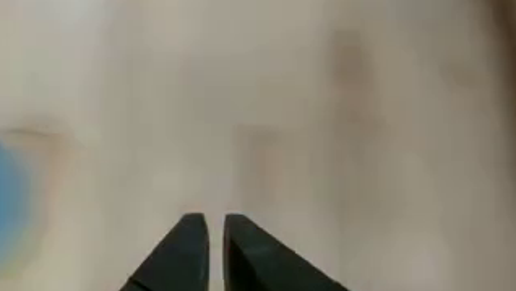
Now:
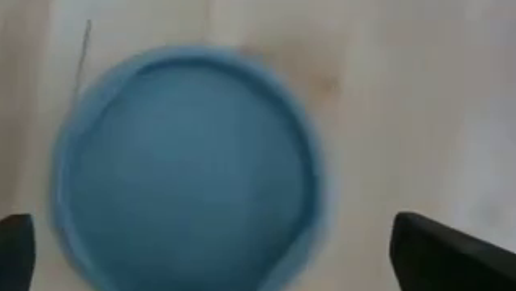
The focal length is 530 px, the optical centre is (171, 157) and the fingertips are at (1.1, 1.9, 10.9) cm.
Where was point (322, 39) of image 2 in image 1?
[49, 110]
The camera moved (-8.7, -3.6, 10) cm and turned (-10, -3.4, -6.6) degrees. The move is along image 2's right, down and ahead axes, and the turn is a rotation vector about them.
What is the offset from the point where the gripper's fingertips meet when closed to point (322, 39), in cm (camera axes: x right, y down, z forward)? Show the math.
In image 1: (49, 110)
Lens distortion: small
With the camera's turn undone = (49, 110) rotated by (10, 3.4, 6.6) degrees = (90, 3)
Disparity in x = 90 - 322 = -232 px
Pixels from centre = 90 - 171 = -81 px
Depth = (focal length * move right - pixels from centre * move ahead) / disparity = (530 * (-8.7) - (-81) * 10) / (-232) = (-4611 - (-810)) / (-232) = -3801 / (-232) = 16.4 cm
Right of the camera = (x - centre x) * depth / focal length = (322 - 171) * 16.4 / 530 = 4.7 cm
Down from the camera = (y - centre y) * depth / focal length = (39 - 157) * 16.4 / 530 = -3.7 cm
From the fingertips = (right, down, depth) - fingertips = (4.7, -3.7, 16.4) - (1.1, 1.9, 10.9) = (3.6, -5.6, 5.5) cm
If I closed now, would that point be between the fingertips? no
